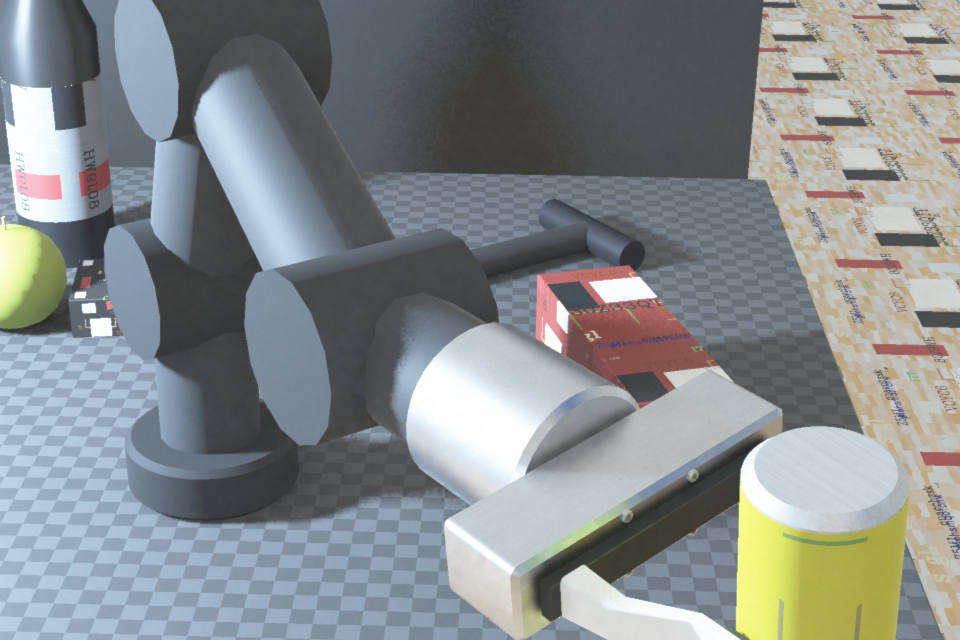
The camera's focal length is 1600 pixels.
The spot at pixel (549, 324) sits 109.5 centimetres from the camera.
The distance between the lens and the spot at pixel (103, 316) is 116.8 centimetres.
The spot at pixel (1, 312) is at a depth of 115.1 centimetres.
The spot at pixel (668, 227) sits 137.9 centimetres from the camera.
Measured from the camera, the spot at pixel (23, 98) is 122.7 centimetres away.
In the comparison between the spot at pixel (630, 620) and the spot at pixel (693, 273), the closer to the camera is the spot at pixel (630, 620).
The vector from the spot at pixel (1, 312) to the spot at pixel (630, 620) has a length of 72.9 centimetres.
